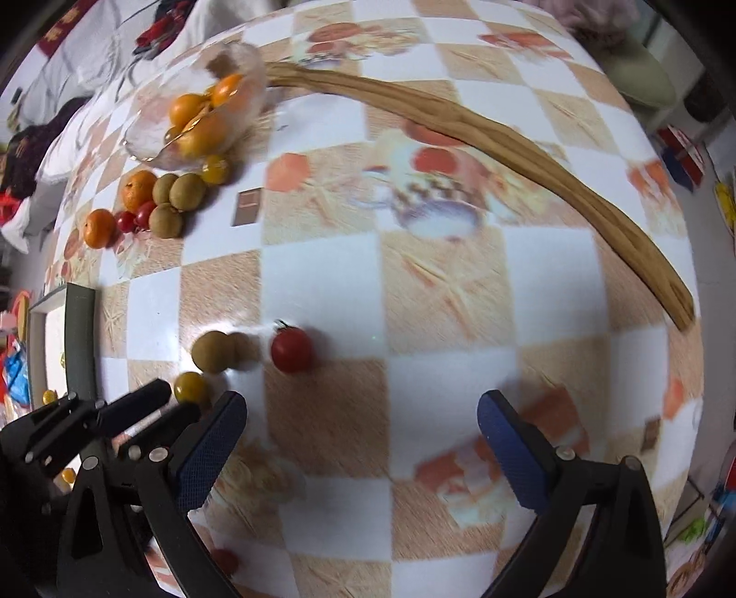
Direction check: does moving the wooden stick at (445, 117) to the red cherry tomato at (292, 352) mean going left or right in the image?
left
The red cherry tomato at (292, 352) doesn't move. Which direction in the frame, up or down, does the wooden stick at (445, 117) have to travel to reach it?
down
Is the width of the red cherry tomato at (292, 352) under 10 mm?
no
